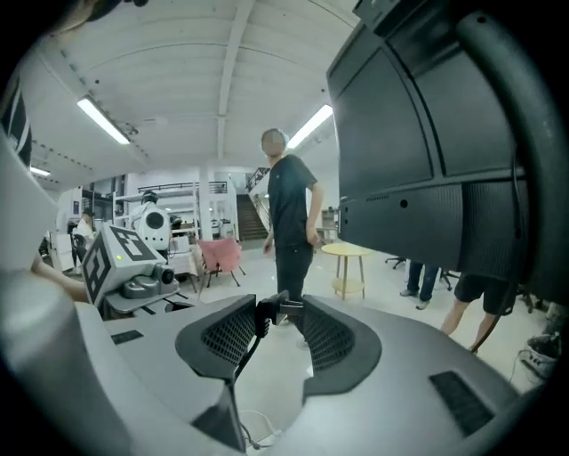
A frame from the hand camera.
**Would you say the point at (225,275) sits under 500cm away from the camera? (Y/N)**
Y

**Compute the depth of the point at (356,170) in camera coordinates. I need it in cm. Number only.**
29

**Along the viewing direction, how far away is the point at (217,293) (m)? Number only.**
1.86

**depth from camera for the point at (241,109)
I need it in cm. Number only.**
164

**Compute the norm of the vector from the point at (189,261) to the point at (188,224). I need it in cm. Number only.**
104

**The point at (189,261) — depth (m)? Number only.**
1.78

